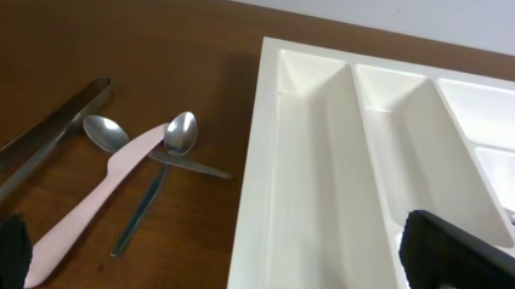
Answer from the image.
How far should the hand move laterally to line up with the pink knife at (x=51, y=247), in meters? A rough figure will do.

Around 0.11 m left.

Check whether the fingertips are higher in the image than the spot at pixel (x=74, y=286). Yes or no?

Yes.

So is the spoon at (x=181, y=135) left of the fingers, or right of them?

Going by the photo, left.

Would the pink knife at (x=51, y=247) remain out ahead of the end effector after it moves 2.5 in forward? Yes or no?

yes

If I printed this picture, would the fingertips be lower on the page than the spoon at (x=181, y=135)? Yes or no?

Yes.

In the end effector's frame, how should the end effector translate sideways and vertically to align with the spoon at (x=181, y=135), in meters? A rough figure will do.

You'd move 0.03 m left and 0.10 m down.

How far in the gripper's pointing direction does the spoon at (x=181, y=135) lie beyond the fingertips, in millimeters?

211 mm ahead.

